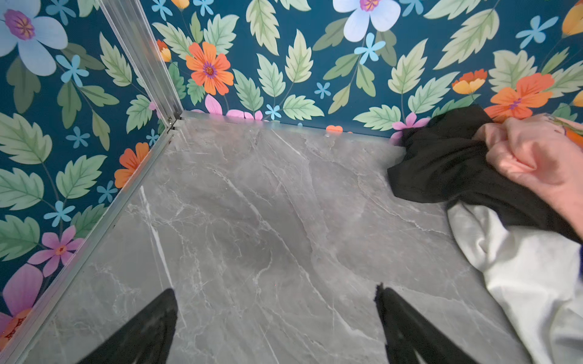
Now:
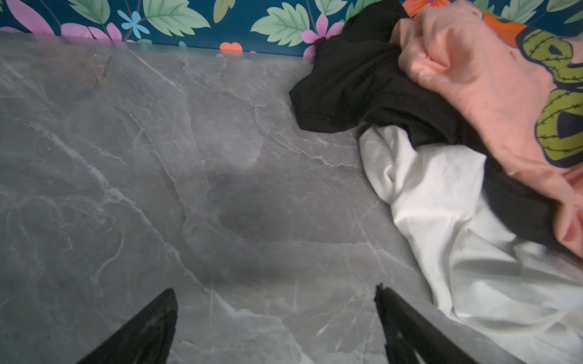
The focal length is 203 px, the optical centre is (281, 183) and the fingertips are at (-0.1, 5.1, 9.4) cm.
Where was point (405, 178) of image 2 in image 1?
[497, 251]
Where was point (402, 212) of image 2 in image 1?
[496, 280]
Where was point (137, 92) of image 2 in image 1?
[276, 157]
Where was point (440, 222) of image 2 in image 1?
[536, 296]
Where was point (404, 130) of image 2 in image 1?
[494, 211]
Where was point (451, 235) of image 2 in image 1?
[550, 311]
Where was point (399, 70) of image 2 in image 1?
[486, 163]
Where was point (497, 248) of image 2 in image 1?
out of view
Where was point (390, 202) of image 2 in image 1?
[482, 269]
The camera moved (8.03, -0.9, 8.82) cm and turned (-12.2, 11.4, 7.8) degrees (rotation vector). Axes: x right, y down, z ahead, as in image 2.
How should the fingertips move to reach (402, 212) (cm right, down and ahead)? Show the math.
In image 1: (496, 280)
Lens distortion: small
With the camera's turn undone = (496, 280) rotated by (12.2, -11.4, -7.8) degrees = (422, 200)
Parallax in x = 422 − 402 = 20 px
Pixels from centre = 422 − 281 = 141 px
Depth = (focal length × move right − pixels from centre × move ahead) / parallax = (203 × 8.03 − 141 × 8.82) / 20 = (1630.09 − 1243.62) / 20 = 386.47 / 20 = 19.3 cm
Right of the camera ≈ 11.7 cm
Down from the camera ≈ 2.6 cm
Offset = (right, down, depth) − fingertips = (11.7, 2.6, 19.3) − (-0.1, 5.1, 9.4) = (11.8, -2.5, 9.9) cm
Would the fingertips close on that exact spot? no
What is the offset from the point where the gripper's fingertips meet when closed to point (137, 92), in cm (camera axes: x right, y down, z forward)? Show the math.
In image 1: (276, 157)
Lens distortion: small
With the camera's turn undone = (276, 157) rotated by (12.2, -11.4, -7.8) degrees = (227, 114)
Parallax in x = 227 − 137 = 90 px
Pixels from centre = 227 − 281 = -54 px
Depth = (focal length × move right − pixels from centre × move ahead) / parallax = (203 × 8.03 − (-54) × 8.82) / 90 = (1630.09 − (-476.28)) / 90 = 2106.37 / 90 = 23.4 cm
Right of the camera ≈ -16.6 cm
Down from the camera ≈ -9.9 cm
Offset = (right, down, depth) − fingertips = (-16.6, -9.9, 23.4) − (-0.1, 5.1, 9.4) = (-16.5, -15.0, 14.0) cm
Would the fingertips close on that exact spot? no
